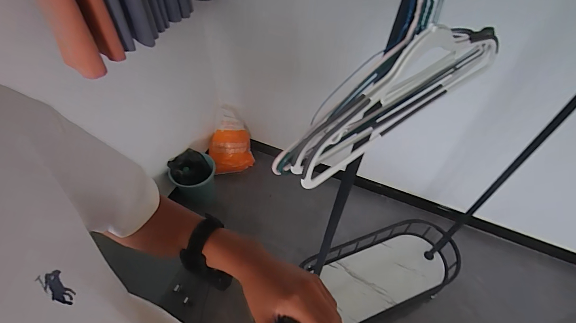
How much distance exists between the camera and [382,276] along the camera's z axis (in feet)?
4.729

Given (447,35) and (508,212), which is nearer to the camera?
(447,35)

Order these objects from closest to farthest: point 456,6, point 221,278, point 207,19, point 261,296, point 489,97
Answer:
point 261,296, point 221,278, point 456,6, point 489,97, point 207,19

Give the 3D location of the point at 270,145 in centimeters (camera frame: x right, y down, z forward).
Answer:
(-10.8, -10.1, 190.3)

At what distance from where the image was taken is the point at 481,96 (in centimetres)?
110.5

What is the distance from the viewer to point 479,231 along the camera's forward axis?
1619mm

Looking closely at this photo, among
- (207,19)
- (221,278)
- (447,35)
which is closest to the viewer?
(447,35)

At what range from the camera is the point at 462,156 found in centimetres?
134.1

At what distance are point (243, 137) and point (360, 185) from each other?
2.377 feet

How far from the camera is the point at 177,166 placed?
1575 millimetres

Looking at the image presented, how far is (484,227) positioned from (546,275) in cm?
35.5

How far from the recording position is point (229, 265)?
1.232 feet

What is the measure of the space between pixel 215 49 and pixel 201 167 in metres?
0.603

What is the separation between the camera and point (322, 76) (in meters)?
1.516

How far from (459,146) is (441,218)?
0.518 meters

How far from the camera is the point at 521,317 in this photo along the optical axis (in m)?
1.577

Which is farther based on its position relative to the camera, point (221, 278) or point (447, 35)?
point (221, 278)

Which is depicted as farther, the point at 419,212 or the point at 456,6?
the point at 419,212

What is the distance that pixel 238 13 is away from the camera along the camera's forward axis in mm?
1328

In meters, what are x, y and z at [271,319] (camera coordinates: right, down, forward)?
(-0.017, 0.165, 0.323)

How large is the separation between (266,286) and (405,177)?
139.8 centimetres

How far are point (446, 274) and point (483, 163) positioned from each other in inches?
20.66

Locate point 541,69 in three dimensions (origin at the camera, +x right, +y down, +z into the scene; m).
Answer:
(0.791, -0.287, 0.963)
